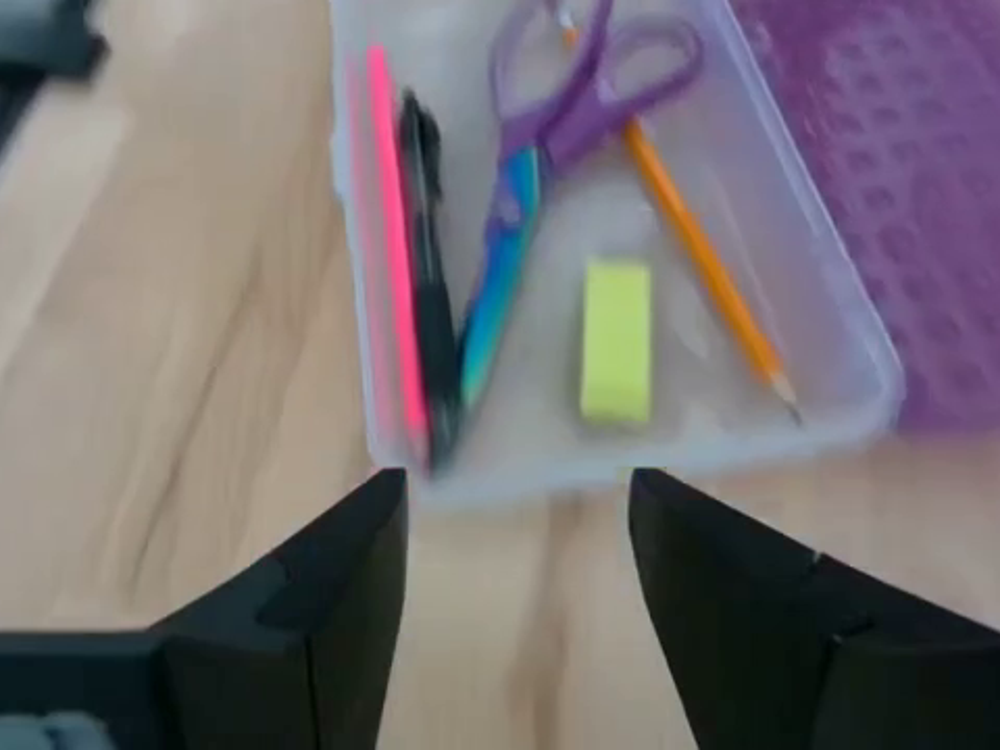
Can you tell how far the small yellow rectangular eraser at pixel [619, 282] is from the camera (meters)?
Approximately 0.209 m.
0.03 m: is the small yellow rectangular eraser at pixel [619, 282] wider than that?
no
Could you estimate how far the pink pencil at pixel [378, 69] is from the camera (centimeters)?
25.7 cm, roughly.
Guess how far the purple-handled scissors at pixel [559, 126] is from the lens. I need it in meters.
Maybe 0.225 m.
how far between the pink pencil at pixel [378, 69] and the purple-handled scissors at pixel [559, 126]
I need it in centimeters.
Roughly 7.9 cm in a straight line.
